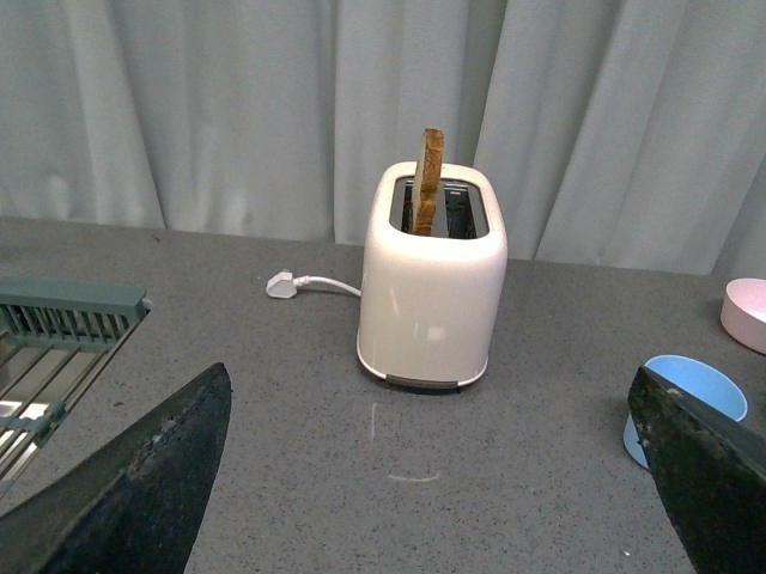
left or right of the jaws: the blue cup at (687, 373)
Right.

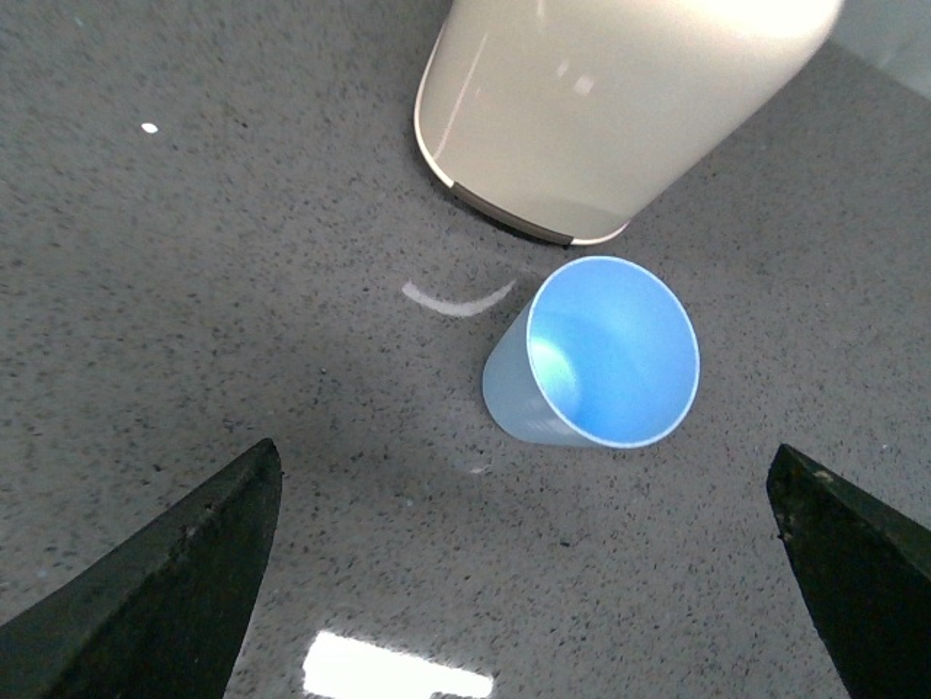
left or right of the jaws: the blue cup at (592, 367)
Right.

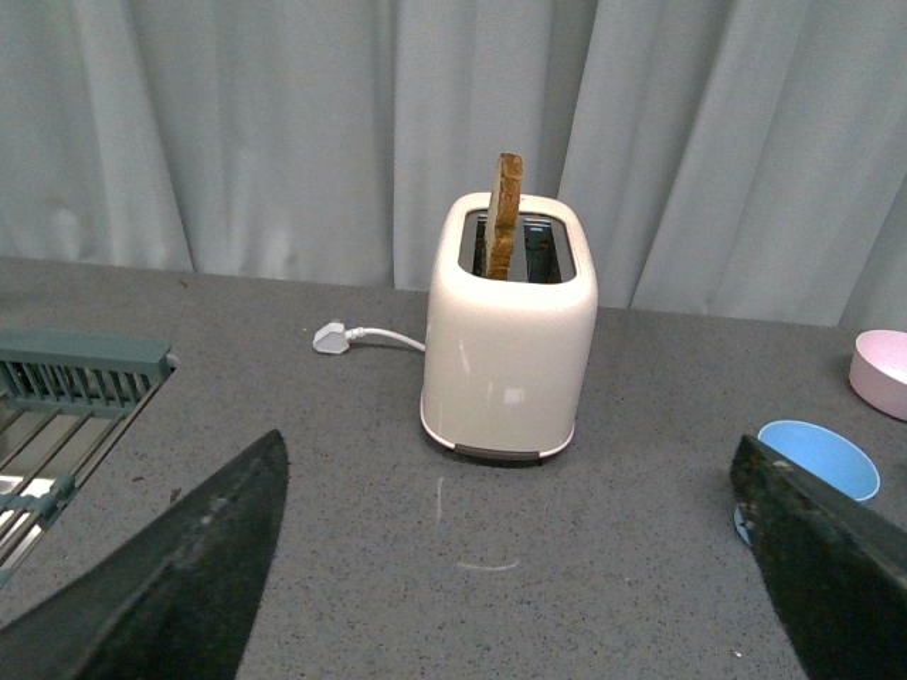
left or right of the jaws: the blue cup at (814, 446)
Right.

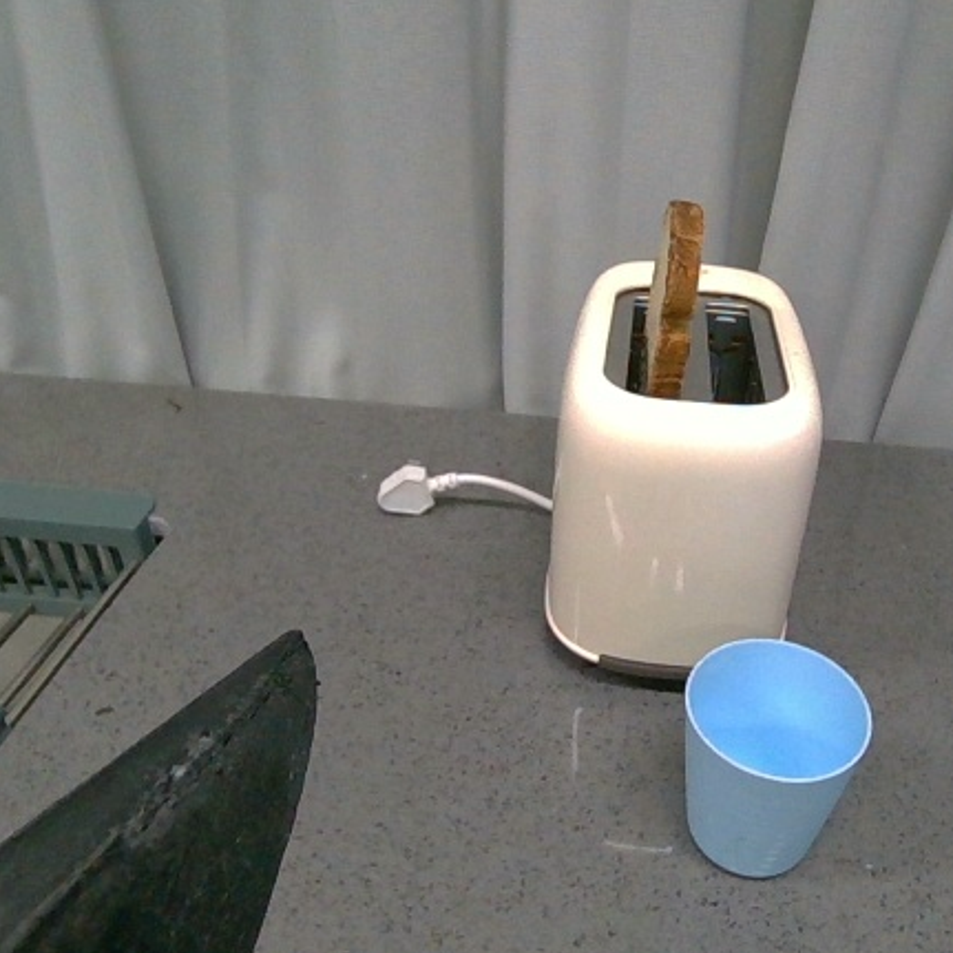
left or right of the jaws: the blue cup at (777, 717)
Right.

